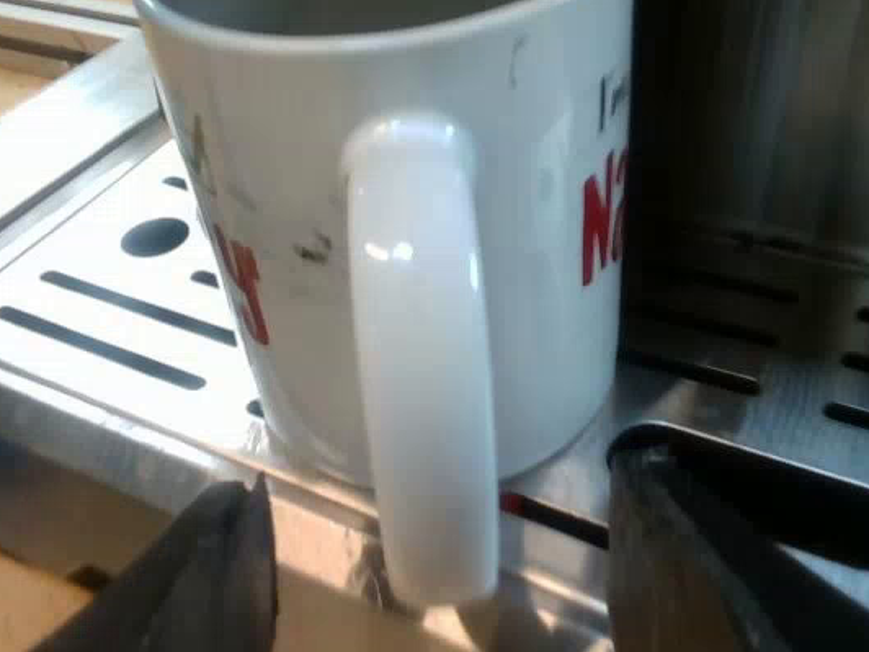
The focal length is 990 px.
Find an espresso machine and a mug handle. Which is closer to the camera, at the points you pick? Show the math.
Espresso machine: at (71, 392), depth: about 23.4 cm
Mug handle: at (418, 303), depth: about 12.3 cm
Compare the depths: 12.3 < 23.4
Closer to the camera: mug handle
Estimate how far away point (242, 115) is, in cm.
14.6
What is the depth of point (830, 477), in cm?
19.4
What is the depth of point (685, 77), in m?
0.23
